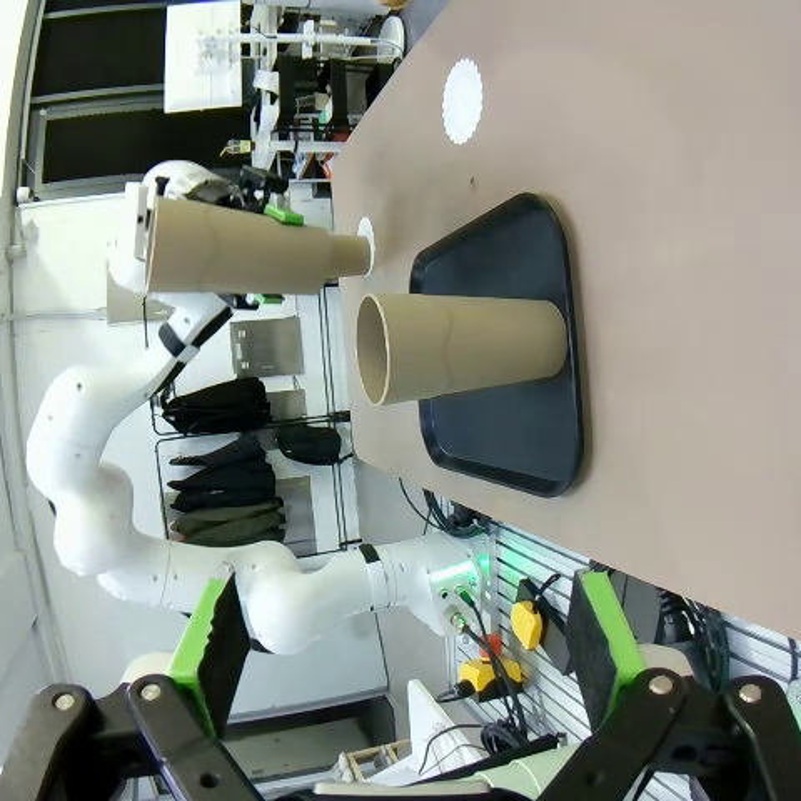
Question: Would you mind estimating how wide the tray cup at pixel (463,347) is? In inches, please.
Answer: About 2.9 inches

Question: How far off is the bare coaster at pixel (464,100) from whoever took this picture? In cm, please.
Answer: About 59.2 centimeters

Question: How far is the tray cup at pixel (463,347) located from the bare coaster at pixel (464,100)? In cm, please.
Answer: About 32.8 centimeters

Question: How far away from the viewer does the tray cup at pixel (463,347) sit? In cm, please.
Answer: About 44.2 centimeters

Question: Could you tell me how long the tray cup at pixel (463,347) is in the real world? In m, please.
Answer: About 0.173 meters

